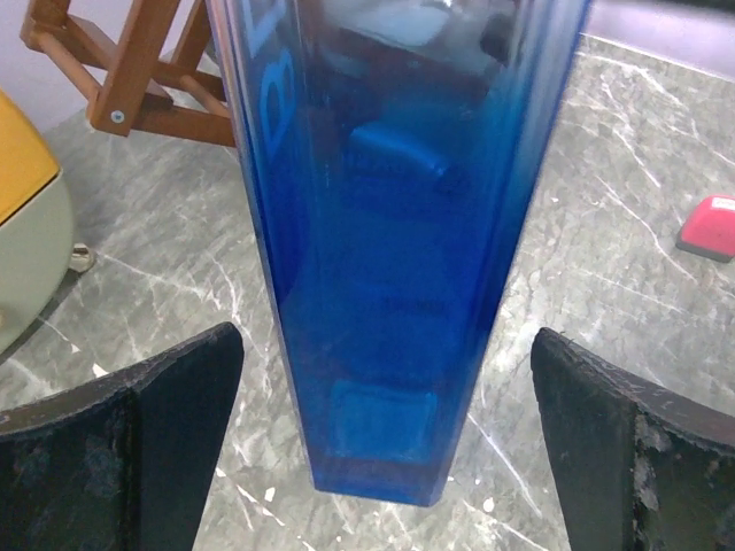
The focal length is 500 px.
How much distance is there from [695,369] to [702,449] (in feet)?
1.122

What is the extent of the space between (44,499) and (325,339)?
0.068 meters

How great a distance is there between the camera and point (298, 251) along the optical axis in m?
0.109

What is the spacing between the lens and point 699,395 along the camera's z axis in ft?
1.080

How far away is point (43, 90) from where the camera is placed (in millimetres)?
535

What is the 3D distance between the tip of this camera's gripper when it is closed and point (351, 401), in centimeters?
2.2

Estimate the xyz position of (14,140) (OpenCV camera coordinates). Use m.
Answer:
(-0.230, -0.088, 0.340)

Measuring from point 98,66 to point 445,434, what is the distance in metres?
0.347

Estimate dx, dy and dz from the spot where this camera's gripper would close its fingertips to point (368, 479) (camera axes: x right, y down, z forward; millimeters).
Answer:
(-5, 63, 48)

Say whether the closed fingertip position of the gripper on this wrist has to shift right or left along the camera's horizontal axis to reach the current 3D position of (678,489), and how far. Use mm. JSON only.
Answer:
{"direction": "right", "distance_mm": 38}

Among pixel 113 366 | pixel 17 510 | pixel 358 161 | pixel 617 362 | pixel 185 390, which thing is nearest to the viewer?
pixel 17 510

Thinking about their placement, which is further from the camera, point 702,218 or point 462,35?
point 702,218

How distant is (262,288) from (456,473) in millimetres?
210

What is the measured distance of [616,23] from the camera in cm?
58.8

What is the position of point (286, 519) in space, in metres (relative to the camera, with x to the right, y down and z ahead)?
(-0.051, 0.155, 0.318)

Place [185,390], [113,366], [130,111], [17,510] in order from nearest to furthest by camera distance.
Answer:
1. [17,510]
2. [185,390]
3. [130,111]
4. [113,366]

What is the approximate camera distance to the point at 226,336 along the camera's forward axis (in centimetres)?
14.2

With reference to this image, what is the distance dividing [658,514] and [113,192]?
52.5 cm

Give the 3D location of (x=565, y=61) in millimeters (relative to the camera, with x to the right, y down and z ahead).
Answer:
(30, -32, 72)

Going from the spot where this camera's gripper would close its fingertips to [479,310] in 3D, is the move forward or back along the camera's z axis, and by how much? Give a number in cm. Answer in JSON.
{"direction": "back", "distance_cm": 3.5}

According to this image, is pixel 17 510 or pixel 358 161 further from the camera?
pixel 358 161

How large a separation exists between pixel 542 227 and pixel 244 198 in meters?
0.274

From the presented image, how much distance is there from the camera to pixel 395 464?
0.182m

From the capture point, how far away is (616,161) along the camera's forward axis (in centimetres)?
45.5

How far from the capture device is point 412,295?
0.113 metres

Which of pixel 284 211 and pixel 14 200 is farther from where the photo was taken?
pixel 14 200

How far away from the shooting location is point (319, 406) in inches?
6.11
